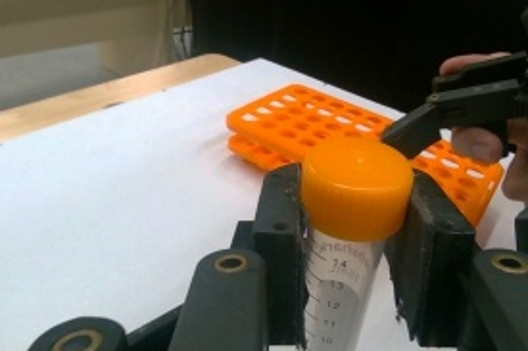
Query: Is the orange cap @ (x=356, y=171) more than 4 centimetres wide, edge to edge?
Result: no
